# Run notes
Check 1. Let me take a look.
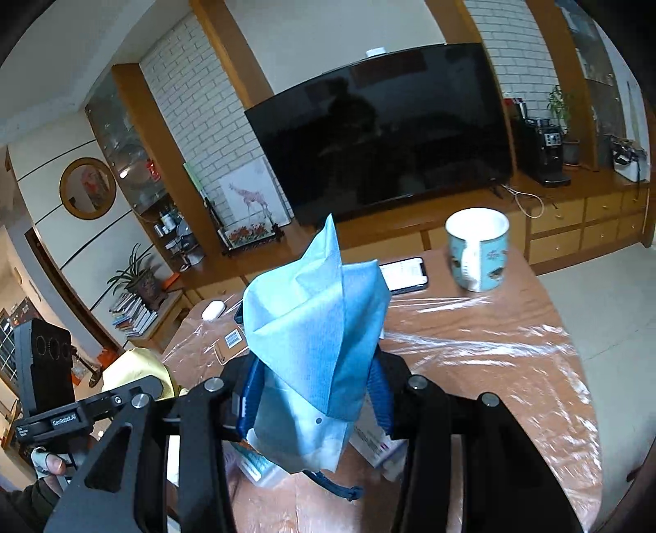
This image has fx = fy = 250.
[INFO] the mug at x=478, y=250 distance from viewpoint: 245 mm
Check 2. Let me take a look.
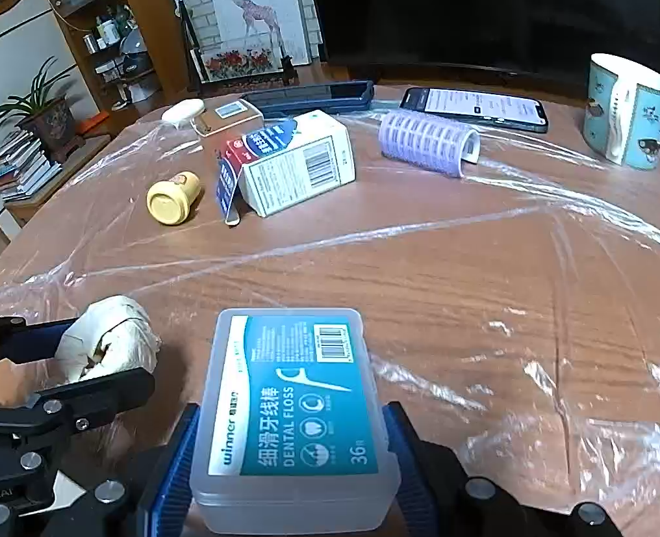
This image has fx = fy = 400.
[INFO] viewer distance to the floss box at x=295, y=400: 109 mm
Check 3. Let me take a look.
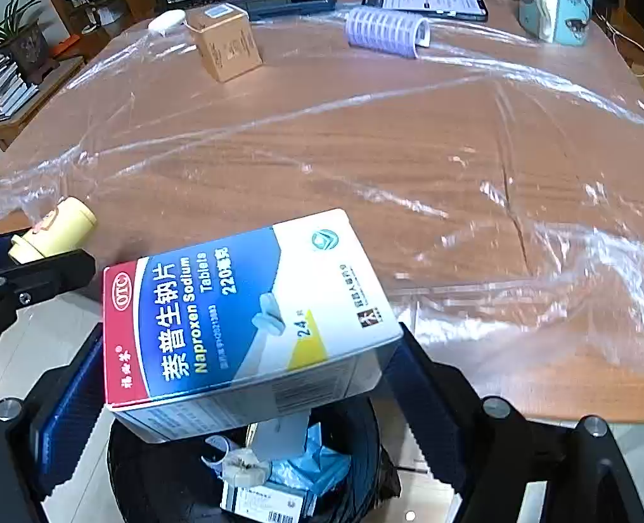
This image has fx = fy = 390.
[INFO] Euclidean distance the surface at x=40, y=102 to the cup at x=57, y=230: 1648 mm
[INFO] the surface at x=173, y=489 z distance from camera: 335 mm
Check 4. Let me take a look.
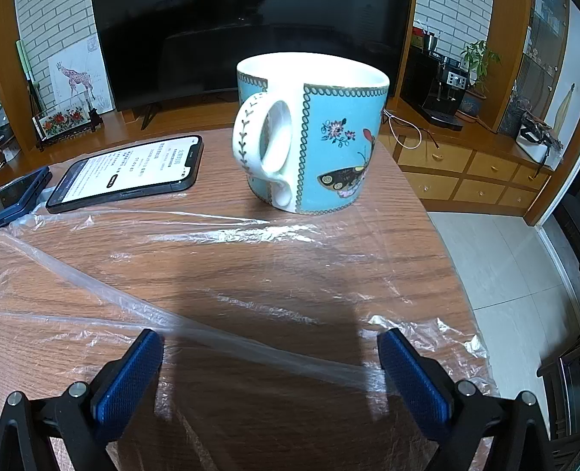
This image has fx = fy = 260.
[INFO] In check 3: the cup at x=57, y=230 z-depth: 150 mm
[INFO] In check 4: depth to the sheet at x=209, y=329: 112 mm
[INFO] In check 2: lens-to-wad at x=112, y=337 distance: 152 mm
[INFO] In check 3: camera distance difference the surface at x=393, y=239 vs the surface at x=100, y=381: 121 mm
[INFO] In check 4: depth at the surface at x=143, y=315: 113 mm
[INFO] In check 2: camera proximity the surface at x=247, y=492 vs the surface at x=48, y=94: The surface at x=247, y=492
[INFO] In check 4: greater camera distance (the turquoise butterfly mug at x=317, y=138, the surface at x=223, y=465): The turquoise butterfly mug at x=317, y=138
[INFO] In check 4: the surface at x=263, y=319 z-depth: 117 mm
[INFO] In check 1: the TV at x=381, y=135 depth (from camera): 1023 mm
